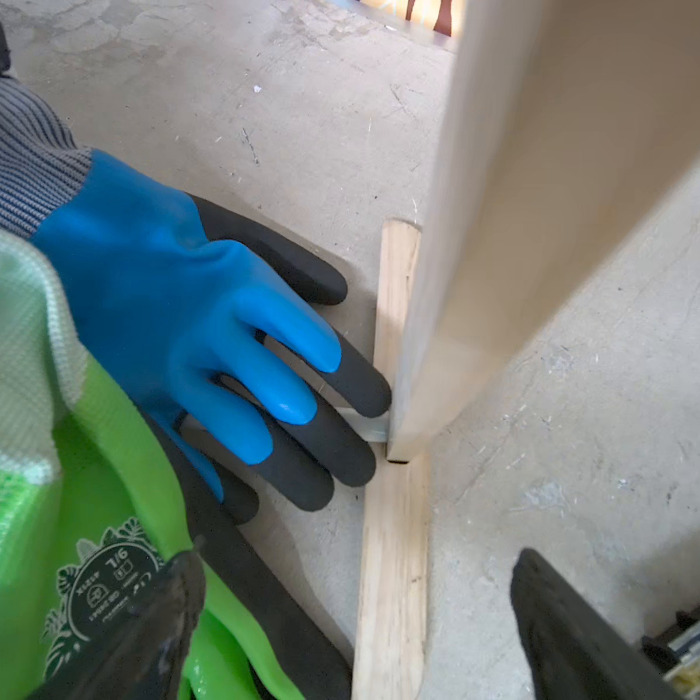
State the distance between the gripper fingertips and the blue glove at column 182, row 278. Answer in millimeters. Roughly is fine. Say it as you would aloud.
One hundred thirty-four millimetres.
